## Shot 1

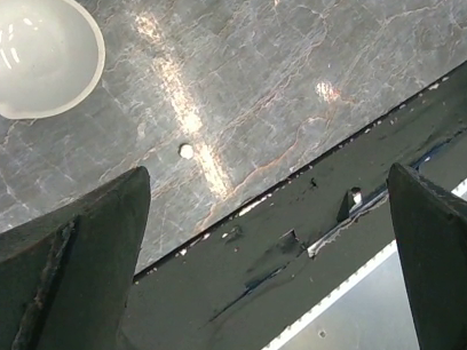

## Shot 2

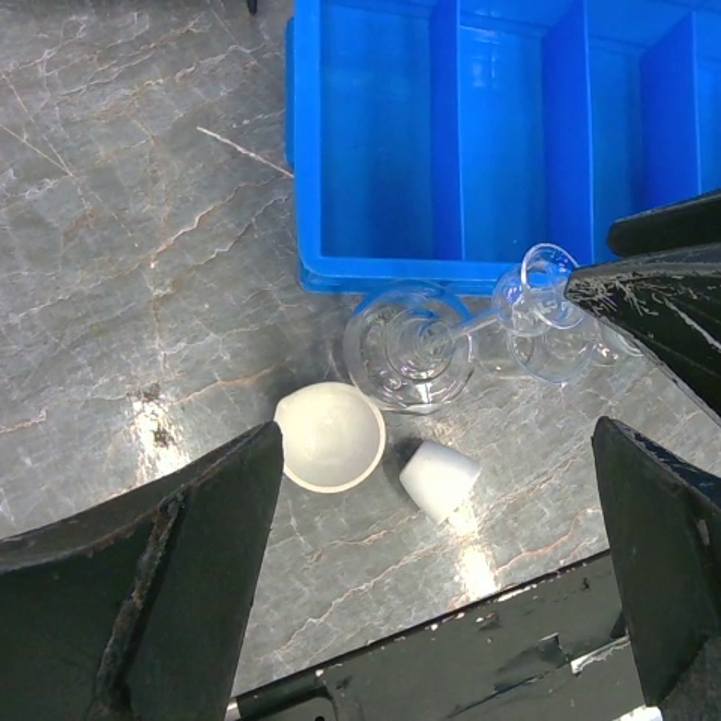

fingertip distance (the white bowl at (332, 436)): 21.1 centimetres.
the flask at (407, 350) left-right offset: 1.8 centimetres to the left.
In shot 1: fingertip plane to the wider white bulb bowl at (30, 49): 8.8 centimetres.
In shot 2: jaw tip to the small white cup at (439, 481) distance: 20.4 centimetres.
